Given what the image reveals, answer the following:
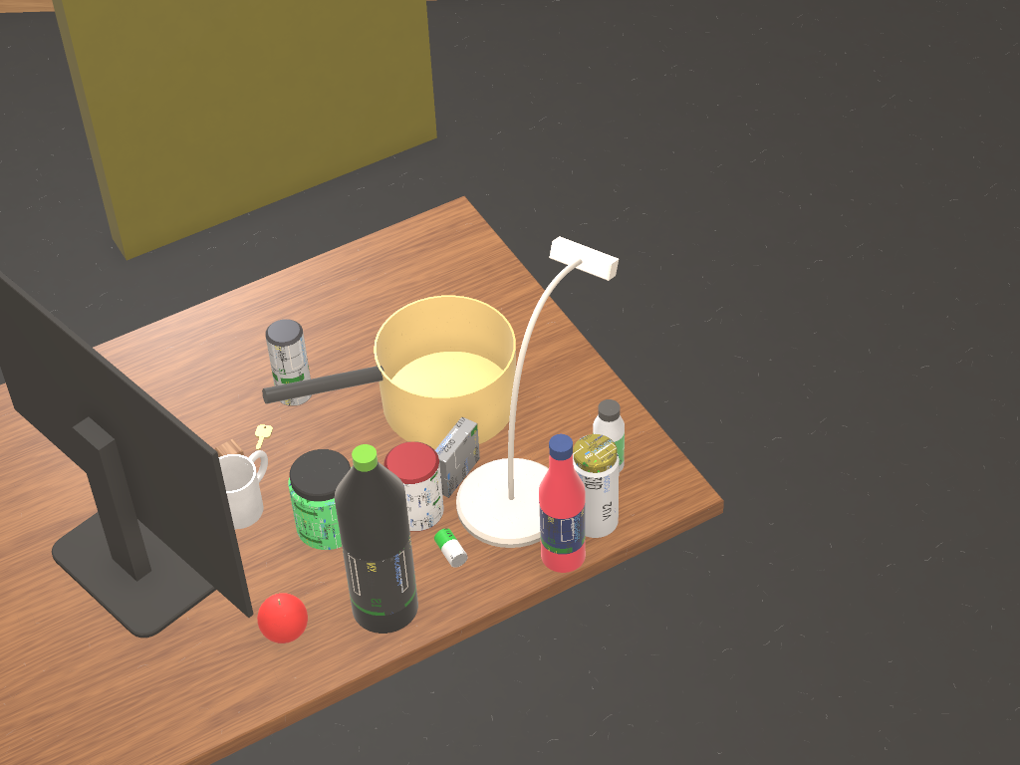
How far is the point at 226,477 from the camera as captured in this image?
2.670 metres

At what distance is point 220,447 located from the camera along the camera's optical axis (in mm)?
2717

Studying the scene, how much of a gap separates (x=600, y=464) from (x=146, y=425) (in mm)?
594

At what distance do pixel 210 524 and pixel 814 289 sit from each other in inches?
88.01

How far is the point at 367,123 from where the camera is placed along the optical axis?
450.0 centimetres

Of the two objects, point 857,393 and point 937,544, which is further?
point 857,393

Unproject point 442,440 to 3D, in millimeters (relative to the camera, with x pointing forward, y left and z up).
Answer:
(2649, 92, -80)

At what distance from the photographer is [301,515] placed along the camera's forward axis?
8.459ft

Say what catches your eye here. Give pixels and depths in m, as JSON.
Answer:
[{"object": "monitor", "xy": [124, 476], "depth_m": 2.451}, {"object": "jar", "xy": [599, 482], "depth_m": 2.530}]

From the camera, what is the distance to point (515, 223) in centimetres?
443.9

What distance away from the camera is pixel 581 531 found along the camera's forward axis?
99.97 inches

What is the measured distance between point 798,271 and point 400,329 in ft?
5.633

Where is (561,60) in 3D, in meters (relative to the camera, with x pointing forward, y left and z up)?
(4.840, -0.128, 0.807)

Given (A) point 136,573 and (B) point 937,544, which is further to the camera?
(B) point 937,544

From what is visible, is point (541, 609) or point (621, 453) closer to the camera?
point (621, 453)

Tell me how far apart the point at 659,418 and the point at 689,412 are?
0.065 metres

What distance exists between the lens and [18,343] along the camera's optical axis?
247.7 centimetres

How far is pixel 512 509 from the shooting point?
8.656 feet
